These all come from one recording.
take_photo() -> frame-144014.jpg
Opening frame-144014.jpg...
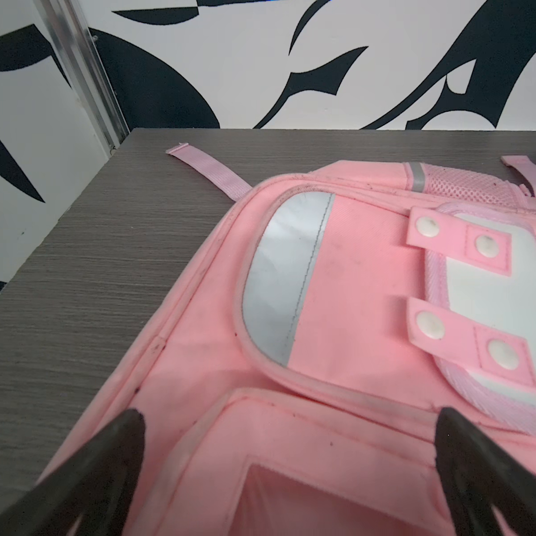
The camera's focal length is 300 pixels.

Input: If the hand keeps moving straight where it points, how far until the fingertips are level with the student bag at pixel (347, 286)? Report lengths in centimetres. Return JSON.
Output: {"estimate_cm": 7.8}
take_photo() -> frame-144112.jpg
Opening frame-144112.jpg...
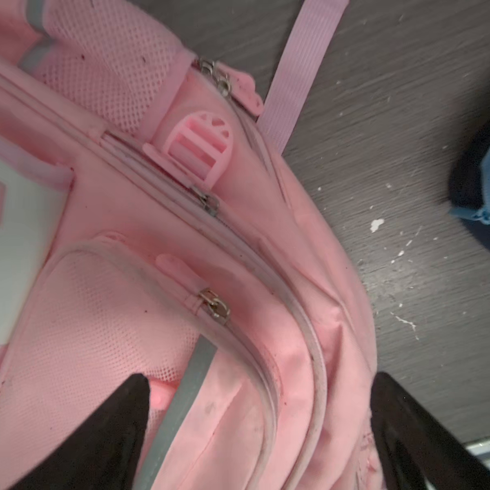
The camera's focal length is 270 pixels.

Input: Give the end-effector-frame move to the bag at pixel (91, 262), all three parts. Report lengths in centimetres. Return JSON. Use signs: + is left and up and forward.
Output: {"left_cm": 7.9, "up_cm": 1.6, "forward_cm": 5.4}
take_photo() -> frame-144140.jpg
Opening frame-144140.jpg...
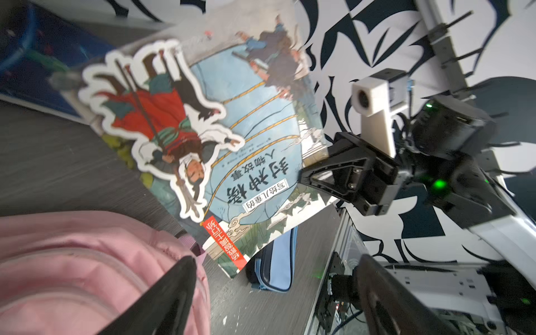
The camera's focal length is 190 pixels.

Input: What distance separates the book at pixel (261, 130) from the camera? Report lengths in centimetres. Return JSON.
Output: {"estimate_cm": 17.7}
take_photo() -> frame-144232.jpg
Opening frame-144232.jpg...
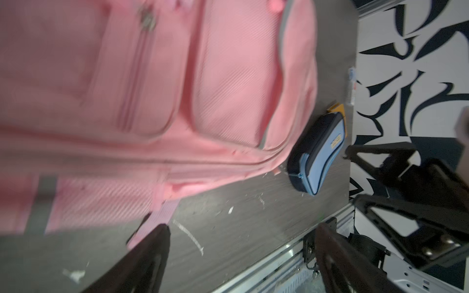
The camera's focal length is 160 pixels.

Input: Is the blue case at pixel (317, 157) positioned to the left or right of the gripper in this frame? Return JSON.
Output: {"estimate": "right"}
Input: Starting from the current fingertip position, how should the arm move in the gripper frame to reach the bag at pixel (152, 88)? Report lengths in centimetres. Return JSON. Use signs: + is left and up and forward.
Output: {"left_cm": 7.1, "up_cm": 6.3, "forward_cm": 7.8}
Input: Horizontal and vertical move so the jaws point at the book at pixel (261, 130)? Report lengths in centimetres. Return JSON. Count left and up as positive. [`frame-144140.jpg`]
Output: {"left_cm": 1.0, "up_cm": 3.2}
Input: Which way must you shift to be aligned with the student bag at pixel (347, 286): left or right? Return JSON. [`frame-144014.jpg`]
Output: {"estimate": "right"}
